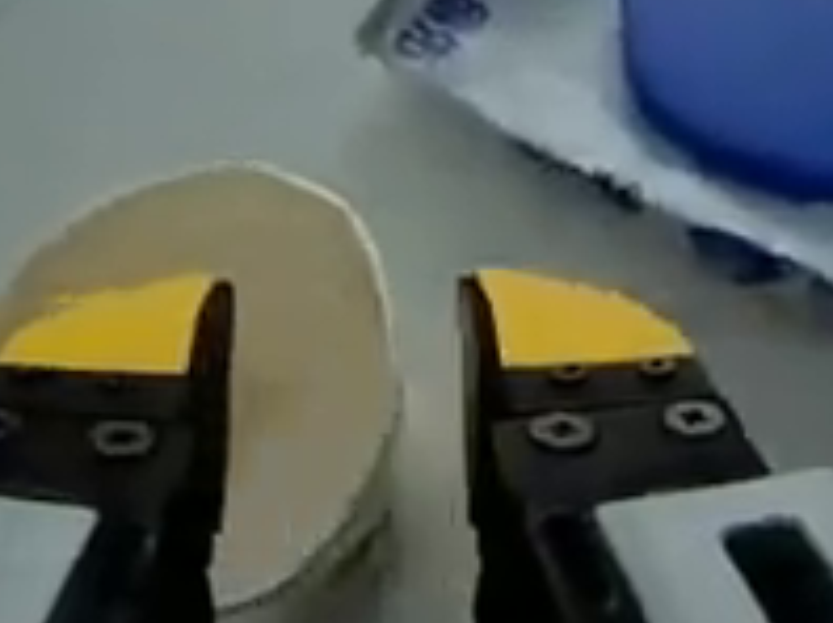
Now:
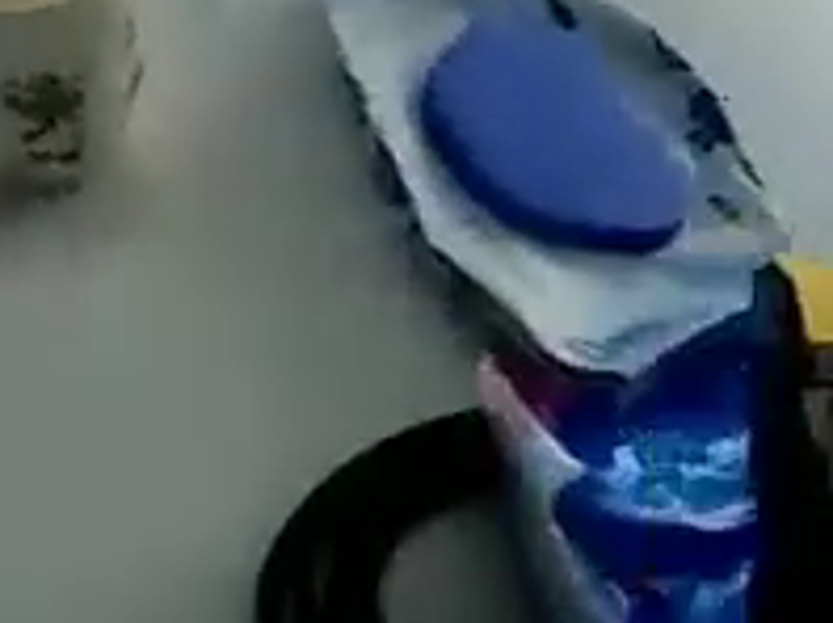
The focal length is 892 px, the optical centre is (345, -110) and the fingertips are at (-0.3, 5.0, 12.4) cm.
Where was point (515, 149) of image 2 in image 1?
[797, 108]
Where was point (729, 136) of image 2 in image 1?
out of view
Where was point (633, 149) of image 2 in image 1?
out of view
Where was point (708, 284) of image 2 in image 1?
out of view
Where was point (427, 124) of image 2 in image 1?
[689, 153]
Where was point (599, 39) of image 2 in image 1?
out of view
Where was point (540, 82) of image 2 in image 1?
[744, 8]
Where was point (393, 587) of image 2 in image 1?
out of view
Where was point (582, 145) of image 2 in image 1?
out of view
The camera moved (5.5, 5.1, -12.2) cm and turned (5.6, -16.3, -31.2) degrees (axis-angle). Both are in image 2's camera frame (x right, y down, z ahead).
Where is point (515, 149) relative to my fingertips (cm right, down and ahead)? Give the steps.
Match in image 1: (797, 108)
Lens distortion: too large to triangulate
Depth ≈ 26.9 cm
Right of the camera ≈ 5.3 cm
Down from the camera ≈ 8.2 cm
From the fingertips = (right, down, depth) − fingertips = (5.3, 8.2, 26.9) − (-0.3, 5.0, 12.4) = (5.6, 3.2, 14.5) cm
Would closing now pinch that exact spot? no
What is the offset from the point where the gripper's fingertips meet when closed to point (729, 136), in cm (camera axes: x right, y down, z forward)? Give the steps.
Match in image 1: out of view, so can't triangulate
Depth ≈ 28.5 cm
Right of the camera ≈ 13.5 cm
Down from the camera ≈ 8.7 cm
From the fingertips = (right, down, depth) − fingertips = (13.5, 8.7, 28.5) − (-0.3, 5.0, 12.4) = (13.8, 3.7, 16.1) cm
Would closing now pinch that exact spot? no
